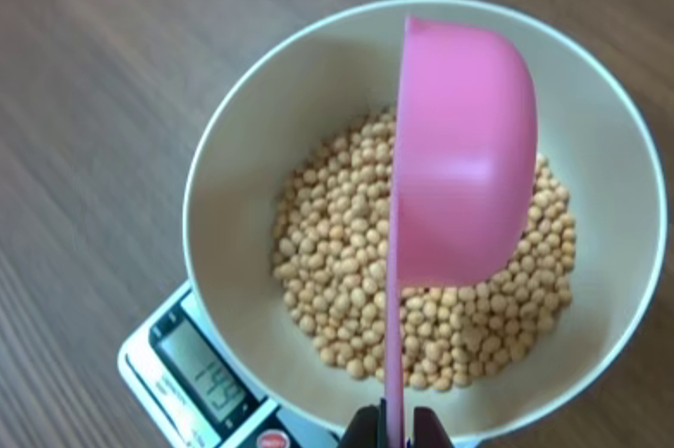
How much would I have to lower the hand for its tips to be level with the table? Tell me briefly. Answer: The drop is 180 mm.
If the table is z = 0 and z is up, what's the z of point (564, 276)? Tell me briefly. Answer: Its height is 47 mm.
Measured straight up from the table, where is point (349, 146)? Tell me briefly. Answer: It's 58 mm up.
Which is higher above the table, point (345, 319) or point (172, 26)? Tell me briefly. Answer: Point (345, 319) is higher.
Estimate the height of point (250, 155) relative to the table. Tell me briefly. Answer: It's 80 mm up.
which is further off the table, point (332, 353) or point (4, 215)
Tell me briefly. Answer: Point (332, 353) is higher.
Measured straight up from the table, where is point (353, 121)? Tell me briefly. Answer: It's 57 mm up.
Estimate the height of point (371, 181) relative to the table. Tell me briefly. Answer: Its height is 63 mm.
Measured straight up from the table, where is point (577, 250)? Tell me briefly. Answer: Its height is 50 mm.
